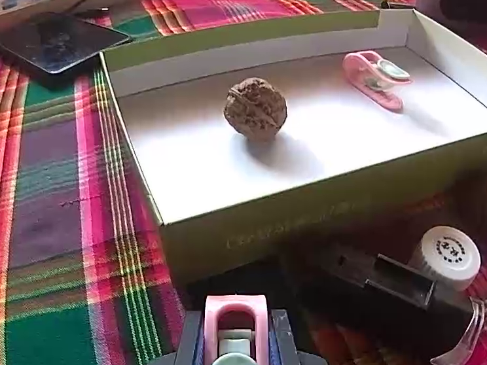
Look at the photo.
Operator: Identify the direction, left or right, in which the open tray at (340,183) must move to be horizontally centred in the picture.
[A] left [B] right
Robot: A
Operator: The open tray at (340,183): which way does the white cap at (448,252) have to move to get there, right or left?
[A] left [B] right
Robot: A
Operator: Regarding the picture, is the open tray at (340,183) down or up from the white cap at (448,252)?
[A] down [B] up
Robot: B
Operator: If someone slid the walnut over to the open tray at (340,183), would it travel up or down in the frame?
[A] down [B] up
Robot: A
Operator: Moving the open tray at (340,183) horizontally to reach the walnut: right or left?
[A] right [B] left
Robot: B
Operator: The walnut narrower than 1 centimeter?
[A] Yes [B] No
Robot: B
